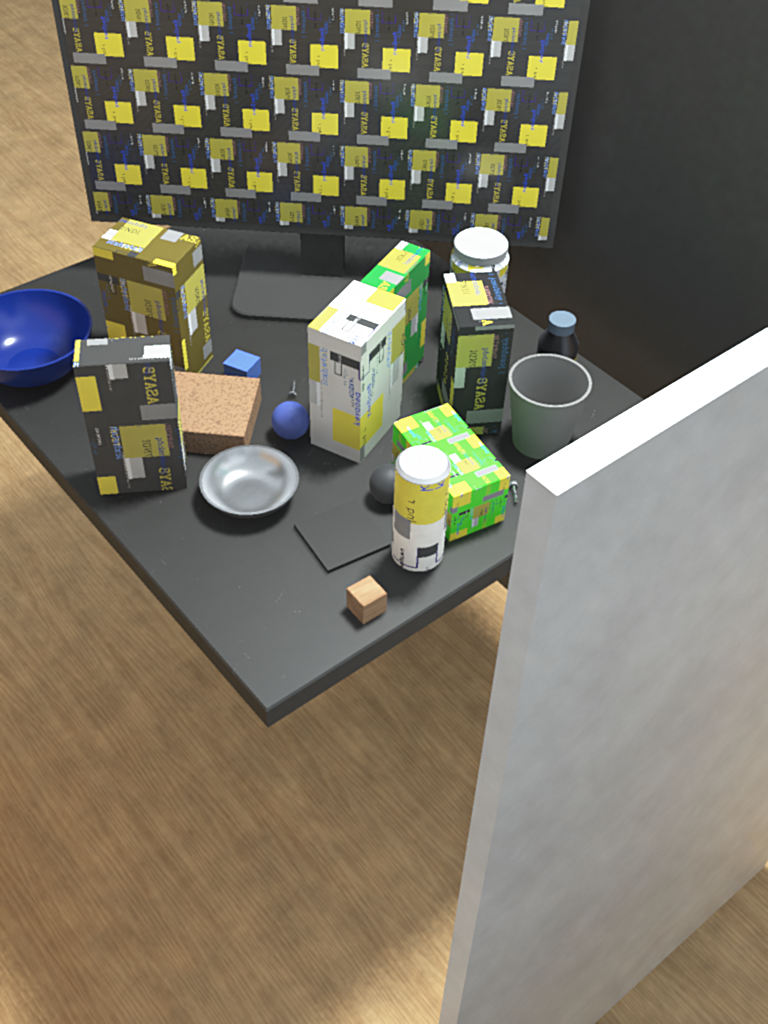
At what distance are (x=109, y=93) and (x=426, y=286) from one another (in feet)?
1.416

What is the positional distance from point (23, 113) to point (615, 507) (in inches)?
114.79

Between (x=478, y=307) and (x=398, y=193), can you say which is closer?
(x=478, y=307)

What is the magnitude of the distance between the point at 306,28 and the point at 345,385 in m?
0.404

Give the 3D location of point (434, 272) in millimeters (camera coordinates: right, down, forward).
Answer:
(68, -321, 1549)

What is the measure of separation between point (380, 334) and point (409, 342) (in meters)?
0.155

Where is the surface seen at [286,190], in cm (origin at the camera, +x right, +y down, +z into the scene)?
(-12.0, -39.5, 142.0)

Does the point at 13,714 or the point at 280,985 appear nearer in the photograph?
the point at 280,985

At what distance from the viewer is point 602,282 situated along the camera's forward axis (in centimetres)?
145.2

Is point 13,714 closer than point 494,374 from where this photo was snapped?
No

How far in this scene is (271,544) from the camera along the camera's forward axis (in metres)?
1.205

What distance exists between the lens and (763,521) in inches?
29.15

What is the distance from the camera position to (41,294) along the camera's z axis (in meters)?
1.406

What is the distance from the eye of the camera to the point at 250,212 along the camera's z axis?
4.742 feet

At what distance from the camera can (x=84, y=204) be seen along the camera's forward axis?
2777mm

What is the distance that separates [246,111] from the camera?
4.422 ft

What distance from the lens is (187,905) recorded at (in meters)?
1.578

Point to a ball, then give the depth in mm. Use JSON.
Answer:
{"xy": [290, 420], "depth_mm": 1285}
